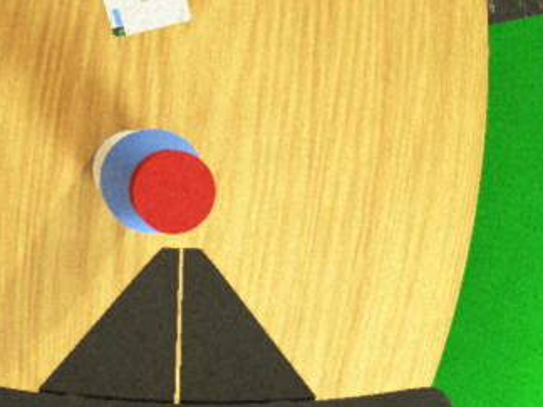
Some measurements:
What distance separates the bottle located at <158, 183> from the camera?
(A) 23.2 centimetres (B) 14.3 centimetres (C) 37.6 centimetres (D) 61.1 centimetres
=> B
How far back from the lens is the point at <317, 61>?
(A) 16.7 centimetres (B) 31.0 centimetres (C) 57.6 centimetres
=> B
Which is the more distant of the point at <215, 47> and the point at <419, 300>?
(A) the point at <215, 47> (B) the point at <419, 300>
=> B
